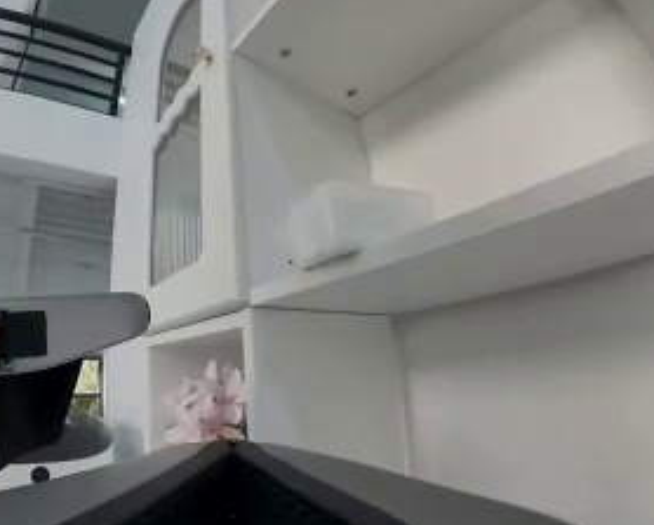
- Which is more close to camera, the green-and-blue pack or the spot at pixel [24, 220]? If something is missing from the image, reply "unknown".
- unknown
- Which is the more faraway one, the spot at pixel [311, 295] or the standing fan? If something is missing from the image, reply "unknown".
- unknown
